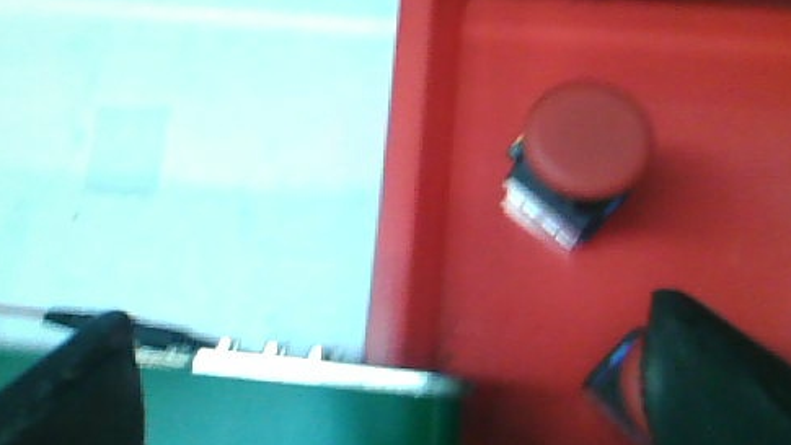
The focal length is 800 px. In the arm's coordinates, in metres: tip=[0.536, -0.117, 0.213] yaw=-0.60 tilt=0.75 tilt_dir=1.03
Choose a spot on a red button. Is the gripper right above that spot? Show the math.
Red button: at (589, 134)
Spot straight below the gripper: (429, 416)
Error right in the image ≈ 0.052 m
Error up in the image ≈ 0.078 m
Image right, in the arm's axes = (cos(yaw), sin(yaw)) = (cos(-0.60), sin(-0.60)) = (0.825, -0.565)
Image up, in the arm's axes = (-sin(yaw), cos(yaw)) = (0.565, 0.825)
Move = error right × image right + error up × image up = 0.052 × (0.825, -0.565) + 0.078 × (0.565, 0.825) = (0.087, 0.035) m
New position = tip + move = (0.536, -0.117) + (0.087, 0.035) = (0.623, -0.082) m
Length of the move = √(0.087² + 0.035²) = 0.094 m
Lined up (within 0.02 m)? 0.094 ≥ 0.02, so no
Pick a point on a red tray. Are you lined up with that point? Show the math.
Red tray: at (764, 61)
Spot straight below the gripper: (429, 416)
Error right in the image ≈ 0.136 m
Error up in the image ≈ 0.134 m
Image right, in the arm's axes = (cos(yaw), sin(yaw)) = (cos(-0.60), sin(-0.60)) = (0.825, -0.565)
Image up, in the arm's axes = (-sin(yaw), cos(yaw)) = (0.565, 0.825)
Move = error right × image right + error up × image up = 0.136 × (0.825, -0.565) + 0.134 × (0.565, 0.825) = (0.188, 0.034) m
New position = tip + move = (0.536, -0.117) + (0.188, 0.034) = (0.724, -0.083) m
Length of the move = √(0.188² + 0.034²) = 0.191 m
Lined up (within 0.02 m)? 0.191 ≥ 0.02, so no
